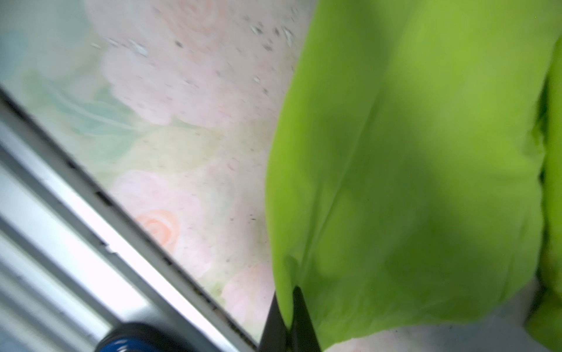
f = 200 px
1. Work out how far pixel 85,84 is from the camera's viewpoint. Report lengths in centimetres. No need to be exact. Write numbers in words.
twelve centimetres
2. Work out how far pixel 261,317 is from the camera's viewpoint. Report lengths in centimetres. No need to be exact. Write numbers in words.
fifteen centimetres
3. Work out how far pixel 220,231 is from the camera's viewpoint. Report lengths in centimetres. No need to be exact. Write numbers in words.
fourteen centimetres
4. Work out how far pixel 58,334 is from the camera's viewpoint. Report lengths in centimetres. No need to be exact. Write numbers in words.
thirteen centimetres
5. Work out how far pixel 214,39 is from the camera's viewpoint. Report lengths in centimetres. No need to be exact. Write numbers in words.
twelve centimetres
